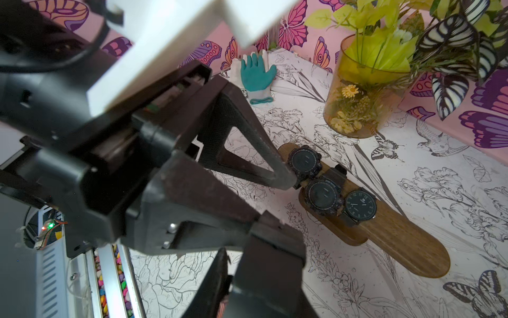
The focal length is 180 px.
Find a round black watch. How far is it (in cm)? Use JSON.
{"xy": [304, 158], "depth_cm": 29.1}
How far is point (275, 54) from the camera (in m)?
0.707
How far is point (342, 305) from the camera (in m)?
0.259
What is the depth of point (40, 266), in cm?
30.1
